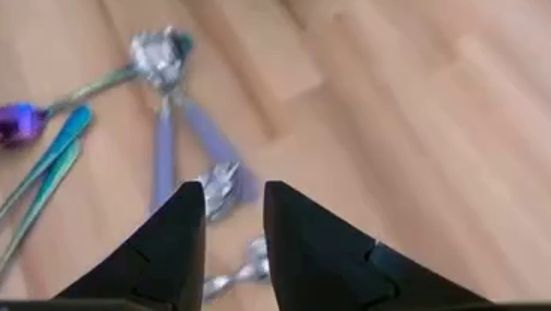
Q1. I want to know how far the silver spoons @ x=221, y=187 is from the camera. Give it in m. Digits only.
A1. 0.353

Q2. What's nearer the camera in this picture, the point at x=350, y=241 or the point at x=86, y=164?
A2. point at x=350, y=241

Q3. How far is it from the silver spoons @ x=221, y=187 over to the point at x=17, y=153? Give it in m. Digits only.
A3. 0.176

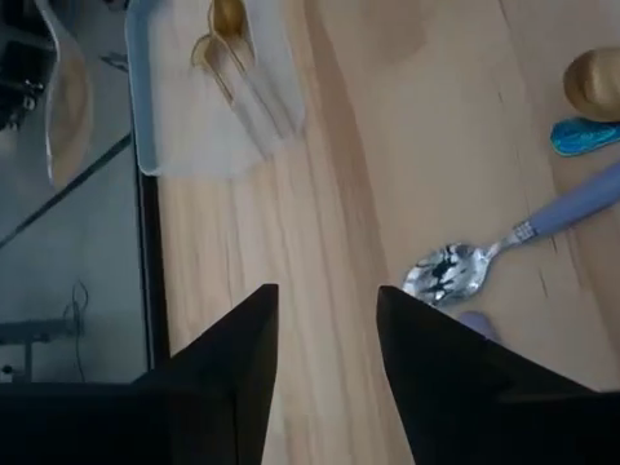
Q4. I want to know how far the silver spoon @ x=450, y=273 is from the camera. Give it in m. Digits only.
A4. 0.245

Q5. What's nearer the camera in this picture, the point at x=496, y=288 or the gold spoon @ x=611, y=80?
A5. gold spoon @ x=611, y=80

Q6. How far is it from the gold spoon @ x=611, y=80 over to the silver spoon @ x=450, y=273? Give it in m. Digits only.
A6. 0.124

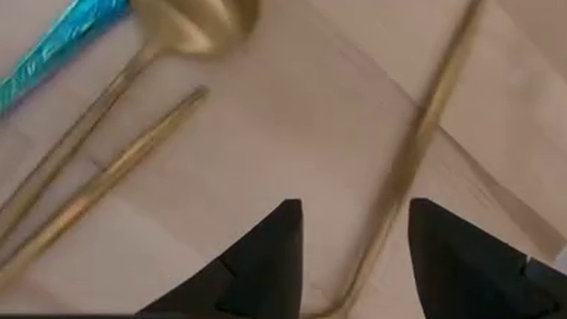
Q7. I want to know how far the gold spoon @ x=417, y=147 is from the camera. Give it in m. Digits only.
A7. 0.174

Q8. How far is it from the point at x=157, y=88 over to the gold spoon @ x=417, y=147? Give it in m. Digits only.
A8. 0.094

